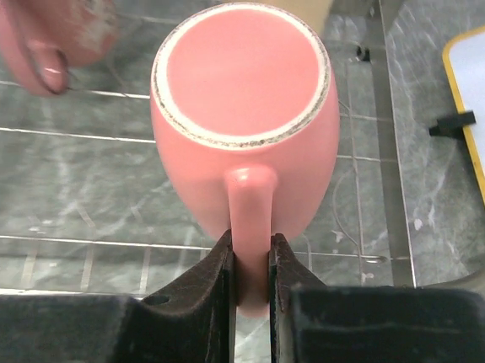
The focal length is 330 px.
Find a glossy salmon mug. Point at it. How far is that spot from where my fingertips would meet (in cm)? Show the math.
Where the fingertips would meet: pixel (263, 237), depth ≈ 14.9 cm
Glossy salmon mug: pixel (244, 76), depth ≈ 10.5 cm
Ahead = object depth − fingertip depth = 10.5 − 14.9 = -4.4 cm
Right of the fingertips ≈ -0.5 cm
Down from the fingertips ≈ -5.6 cm
Total distance = √(ahead² + right² + down²) = √((-4.4)² + (-0.5)² + (-5.6)²) = 7.1 cm
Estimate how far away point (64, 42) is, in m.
0.24
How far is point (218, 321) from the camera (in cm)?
7.7
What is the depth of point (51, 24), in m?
0.23
